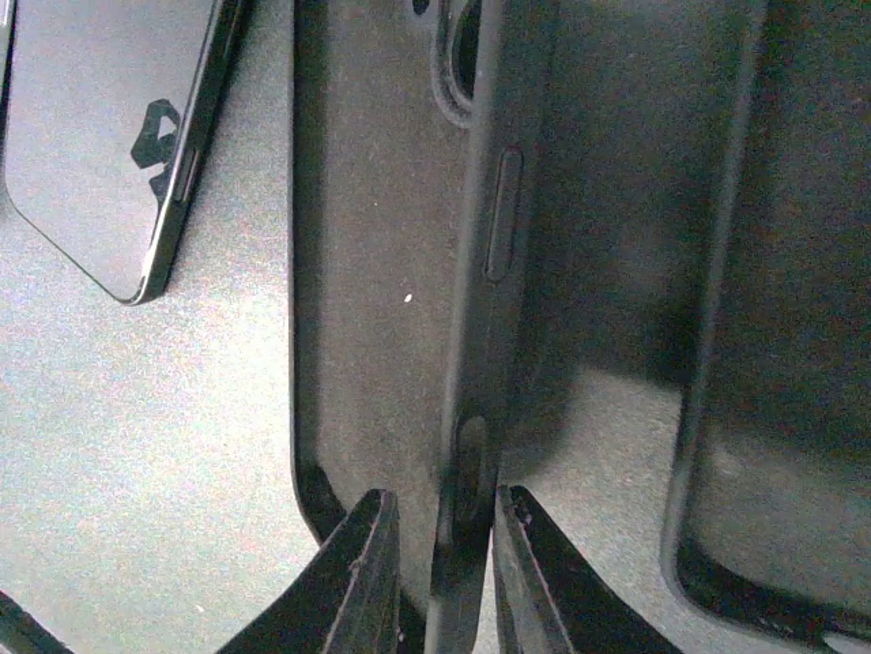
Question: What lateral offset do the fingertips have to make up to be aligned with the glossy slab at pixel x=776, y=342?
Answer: 64 millimeters right or so.

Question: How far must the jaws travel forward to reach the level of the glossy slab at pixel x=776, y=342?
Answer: The glossy slab at pixel x=776, y=342: 21 millimeters.

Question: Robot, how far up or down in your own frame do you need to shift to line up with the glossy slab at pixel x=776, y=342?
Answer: Estimate: 24 millimeters up.

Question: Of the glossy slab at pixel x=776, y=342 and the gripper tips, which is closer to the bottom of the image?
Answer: The gripper tips are closer to the bottom edge than the glossy slab at pixel x=776, y=342.

